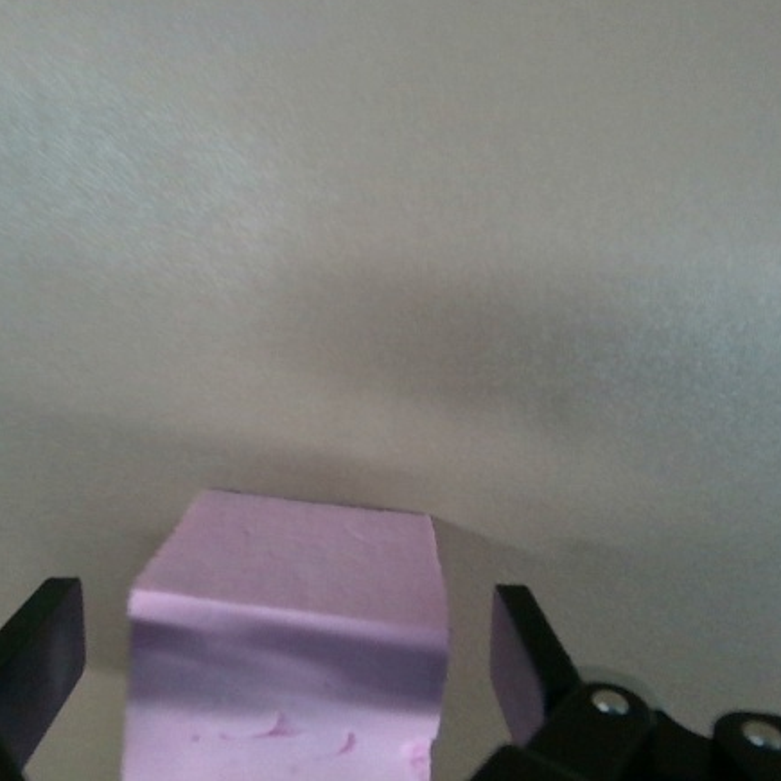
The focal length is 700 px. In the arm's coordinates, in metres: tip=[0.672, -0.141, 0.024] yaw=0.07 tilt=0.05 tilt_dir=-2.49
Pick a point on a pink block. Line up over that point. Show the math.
Pink block: pixel (293, 586)
Where the gripper would land: (288, 620)
Offset right in the image ≈ 0.004 m
Offset up in the image ≈ 0.018 m
Image right, in the arm's axes = (cos(yaw), sin(yaw)) = (cos(0.07), sin(0.07)) = (0.998, 0.070)
Image up, in the arm's axes = (-sin(yaw), cos(yaw)) = (-0.070, 0.998)
Move = offset right * image right + offset up * image up = 0.004 * (0.998, 0.070) + 0.018 * (-0.070, 0.998) = (0.003, 0.018) m
Goal = tip + move = (0.672, -0.141) + (0.003, 0.018) = (0.675, -0.123) m
Length of the move = sqrt(0.003^2 + 0.018^2) = 0.018 m
Lined up already (within 0.02 m)? 0.018 < 0.02, so yes
